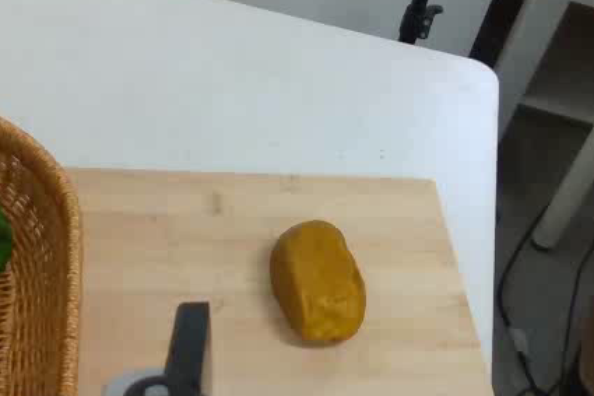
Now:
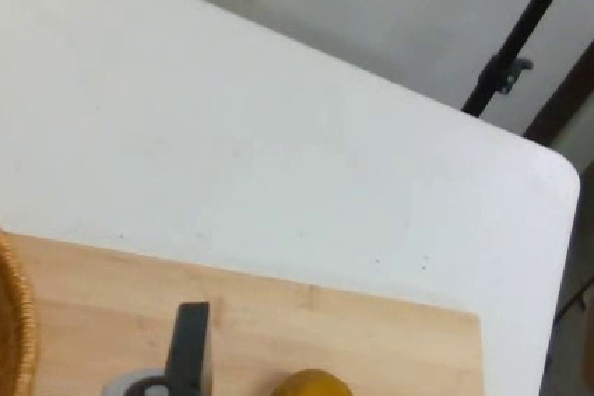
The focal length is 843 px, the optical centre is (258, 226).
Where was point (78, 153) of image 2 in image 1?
[73, 104]
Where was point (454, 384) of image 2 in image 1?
[423, 231]
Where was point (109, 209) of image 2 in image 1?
[108, 143]
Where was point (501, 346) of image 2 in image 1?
[457, 204]
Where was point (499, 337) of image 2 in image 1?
[454, 199]
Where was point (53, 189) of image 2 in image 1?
[58, 133]
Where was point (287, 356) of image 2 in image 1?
[281, 227]
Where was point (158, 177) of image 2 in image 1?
[145, 114]
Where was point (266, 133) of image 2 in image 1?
[229, 73]
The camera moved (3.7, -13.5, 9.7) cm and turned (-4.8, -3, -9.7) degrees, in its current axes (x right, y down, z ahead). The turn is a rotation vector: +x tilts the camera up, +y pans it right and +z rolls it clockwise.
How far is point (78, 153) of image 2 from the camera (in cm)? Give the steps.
Match in image 1: (73, 104)
Lens distortion: small
Corrected for the turn = (73, 104) rotated by (4.8, 3, 9.7) degrees = (145, 7)
Parallax in y = 7 - 153 = -146 px
Pixels from centre = 7 - 226 = -219 px
Depth = (focal length * move down - pixels from centre * move ahead) / parallax = (843 * (-13.5) - (-219) * 9.7) / (-146) = (-11380.5 - (-2124.3)) / (-146) = -9256.2 / (-146) = 63.4 cm
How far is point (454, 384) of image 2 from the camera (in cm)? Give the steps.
Match in image 1: (423, 231)
Lens distortion: small
Corrected for the turn = (423, 231) rotated by (4.8, 3, 9.7) degrees = (472, 192)
Parallax in y = 192 - 384 = -192 px
Pixels from centre = 192 - 226 = -34 px
Depth = (focal length * move down - pixels from centre * move ahead) / parallax = (843 * (-13.5) - (-34) * 9.7) / (-192) = (-11380.5 - (-329.8)) / (-192) = -11050.7 / (-192) = 57.6 cm
